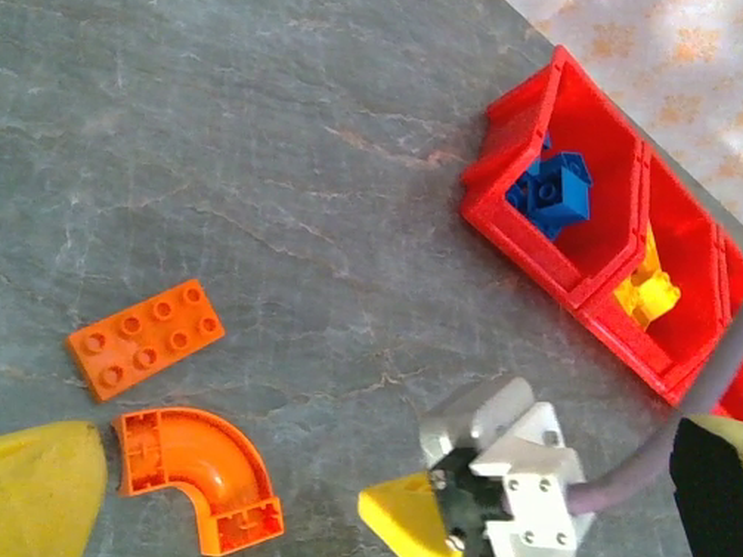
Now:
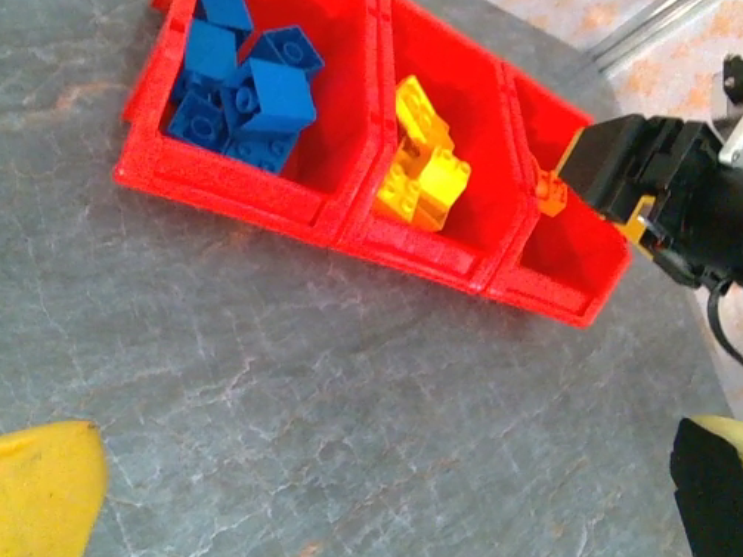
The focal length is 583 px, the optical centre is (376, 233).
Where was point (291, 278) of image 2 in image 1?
[534, 326]
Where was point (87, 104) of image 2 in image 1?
[443, 164]
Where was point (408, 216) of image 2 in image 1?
[629, 311]
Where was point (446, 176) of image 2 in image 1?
[661, 293]
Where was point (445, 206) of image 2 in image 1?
[651, 316]
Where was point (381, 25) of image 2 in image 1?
[643, 170]
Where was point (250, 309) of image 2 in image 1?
[508, 335]
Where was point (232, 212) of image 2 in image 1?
[522, 262]
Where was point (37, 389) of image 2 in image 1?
[394, 327]
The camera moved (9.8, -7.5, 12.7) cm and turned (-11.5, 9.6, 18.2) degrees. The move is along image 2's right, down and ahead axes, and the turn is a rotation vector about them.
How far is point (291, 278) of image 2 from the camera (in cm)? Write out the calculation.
Match in image 1: (534, 326)
Lens distortion: small
With the camera's turn undone = (534, 326) rotated by (11.5, -9.6, -18.2) degrees = (436, 172)
Disparity in x = 436 - 291 = 145 px
Pixels from centre = 436 - 376 = 60 px
Depth = (focal length * move right - pixels from centre * move ahead) / disparity = (583 * 9.8 - 60 * 12.7) / 145 = (5713.4 - 762) / 145 = 4951.4 / 145 = 34.1 cm
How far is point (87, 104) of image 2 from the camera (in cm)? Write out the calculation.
Match in image 1: (443, 164)
Lens distortion: small
With the camera's turn undone = (443, 164) rotated by (11.5, -9.6, -18.2) degrees = (302, 40)
Disparity in x = 302 - 87 = 215 px
Pixels from centre = 302 - 376 = -74 px
Depth = (focal length * move right - pixels from centre * move ahead) / disparity = (583 * 9.8 - (-74) * 12.7) / 215 = (5713.4 - (-939.8)) / 215 = 6653.2 / 215 = 30.9 cm
